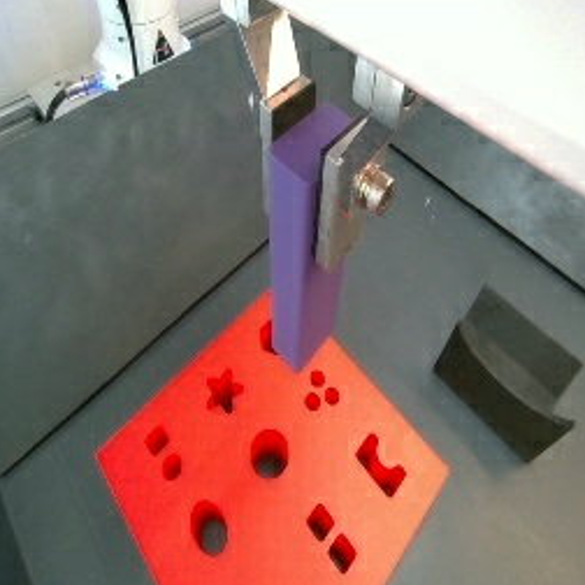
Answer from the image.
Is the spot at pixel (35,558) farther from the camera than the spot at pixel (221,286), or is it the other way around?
spot at pixel (221,286)
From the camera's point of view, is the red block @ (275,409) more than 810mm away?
No.
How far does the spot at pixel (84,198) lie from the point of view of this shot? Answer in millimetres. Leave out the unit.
382
